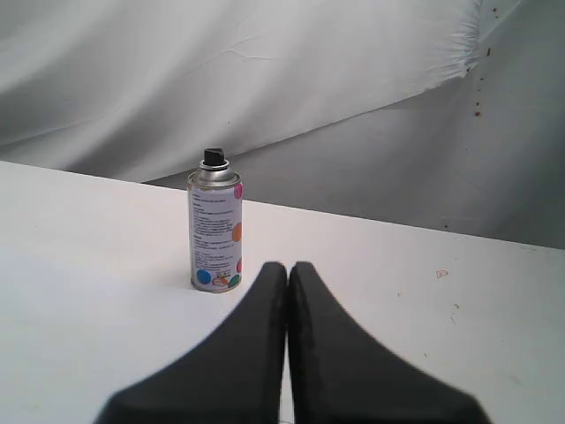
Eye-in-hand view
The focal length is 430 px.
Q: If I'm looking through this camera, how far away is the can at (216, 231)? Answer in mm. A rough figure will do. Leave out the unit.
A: 472
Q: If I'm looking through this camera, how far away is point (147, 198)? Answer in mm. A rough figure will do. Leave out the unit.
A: 753
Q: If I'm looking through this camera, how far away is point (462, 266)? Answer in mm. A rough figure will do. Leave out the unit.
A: 577
